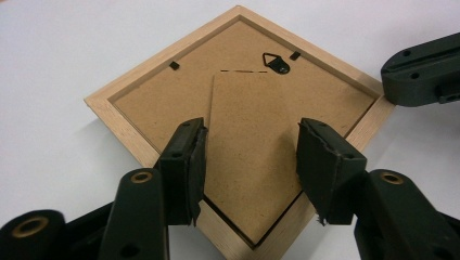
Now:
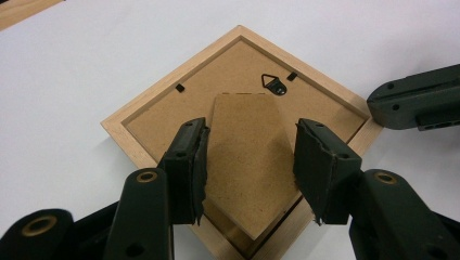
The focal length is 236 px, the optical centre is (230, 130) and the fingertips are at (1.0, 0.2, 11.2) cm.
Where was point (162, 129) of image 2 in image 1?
[153, 107]
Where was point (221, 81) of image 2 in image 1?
[220, 60]
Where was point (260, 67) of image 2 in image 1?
[261, 46]
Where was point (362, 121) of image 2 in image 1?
[372, 100]
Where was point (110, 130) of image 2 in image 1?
[94, 107]
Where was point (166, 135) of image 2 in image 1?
[158, 114]
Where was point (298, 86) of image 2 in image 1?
[302, 65]
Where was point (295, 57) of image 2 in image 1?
[298, 37]
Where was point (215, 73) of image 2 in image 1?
[212, 51]
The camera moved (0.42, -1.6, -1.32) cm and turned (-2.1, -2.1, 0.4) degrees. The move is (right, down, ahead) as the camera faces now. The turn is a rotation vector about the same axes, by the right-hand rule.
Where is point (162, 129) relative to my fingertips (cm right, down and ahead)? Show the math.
Same point in image 1: (153, 107)
Lens distortion: small
With the camera's turn undone = (153, 107) rotated by (2.1, 2.1, -0.4) degrees = (162, 99)
Parallax in y = 99 - 129 = -30 px
Pixels from centre = 99 - 130 = -31 px
Depth = (focal length * move down - pixels from centre * move ahead) / parallax = (236 * (-1.6) - (-31) * (-1.32)) / (-30) = (-377.6 - 40.92) / (-30) = -418.52 / (-30) = 14.0 cm
Right of the camera = (x - centre x) * depth / focal length = (162 - 230) * 14.0 / 236 = -4.0 cm
Down from the camera = (y - centre y) * depth / focal length = (129 - 130) * 14.0 / 236 = -0.1 cm
Offset = (right, down, depth) - fingertips = (-4.0, -0.1, 14.0) - (1.0, 0.2, 11.2) = (-5.0, -0.3, 2.8) cm
Between the fingers? no
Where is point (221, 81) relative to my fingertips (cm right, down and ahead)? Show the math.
Same point in image 1: (220, 60)
Lens distortion: small
With the camera's turn undone = (220, 60) rotated by (2.1, 2.1, -0.4) degrees = (228, 51)
Parallax in y = 51 - 81 = -30 px
Pixels from centre = 51 - 130 = -79 px
Depth = (focal length * move down - pixels from centre * move ahead) / parallax = (236 * (-1.6) - (-79) * (-1.32)) / (-30) = (-377.6 - 104.28) / (-30) = -481.88 / (-30) = 16.1 cm
Right of the camera = (x - centre x) * depth / focal length = (221 - 230) * 16.1 / 236 = -0.6 cm
Down from the camera = (y - centre y) * depth / focal length = (81 - 130) * 16.1 / 236 = -3.3 cm
Offset = (right, down, depth) - fingertips = (-0.6, -3.3, 16.1) - (1.0, 0.2, 11.2) = (-1.6, -3.5, 4.9) cm
Between the fingers? no
